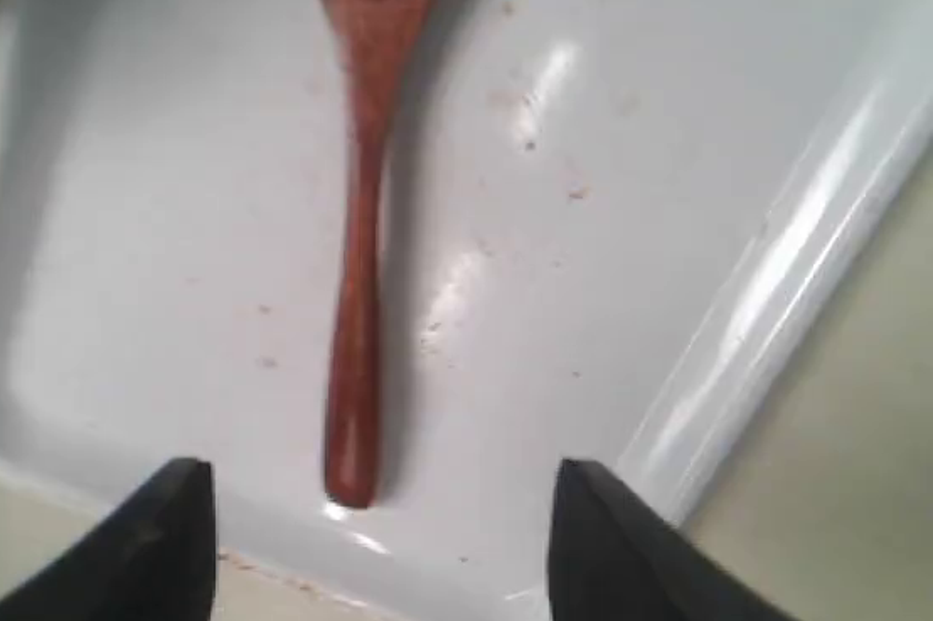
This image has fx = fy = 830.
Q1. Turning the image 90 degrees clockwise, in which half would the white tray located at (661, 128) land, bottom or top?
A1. Bottom

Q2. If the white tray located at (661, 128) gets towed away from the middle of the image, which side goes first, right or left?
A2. Right

